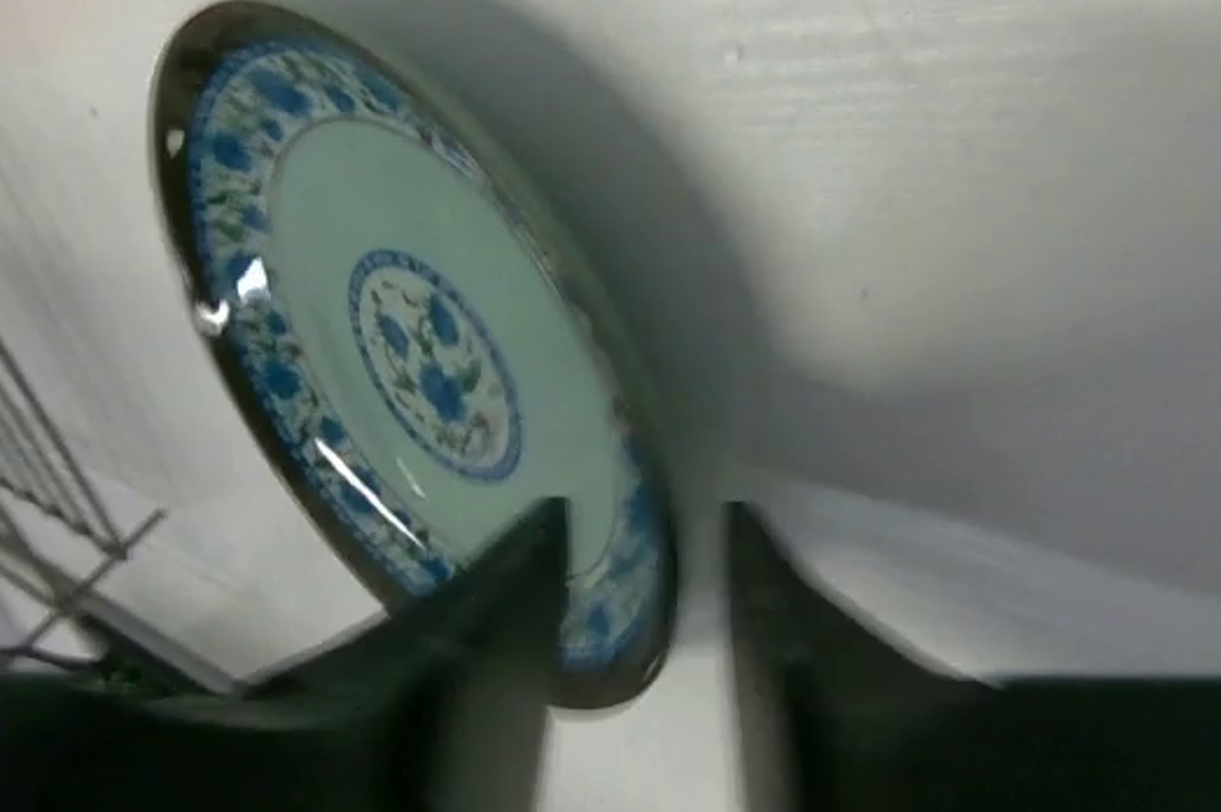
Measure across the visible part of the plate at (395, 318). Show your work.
True size ≈ 14.7 cm
Edges: (227, 2), (610, 703)
Size in the image = √((610 − 227)² + (703 − 2)²) = 799 px
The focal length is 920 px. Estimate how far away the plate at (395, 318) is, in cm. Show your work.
Depth = focal length × true size ÷ size in the image = 920 × 14.7 ÷ 799 = 16.9 cm
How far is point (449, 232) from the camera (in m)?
0.163
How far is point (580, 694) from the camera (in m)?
0.197
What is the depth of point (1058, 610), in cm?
13.6
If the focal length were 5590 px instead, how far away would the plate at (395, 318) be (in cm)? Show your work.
Depth = focal length × true size ÷ size in the image = 5590 × 14.7 ÷ 799 = 102.8 cm
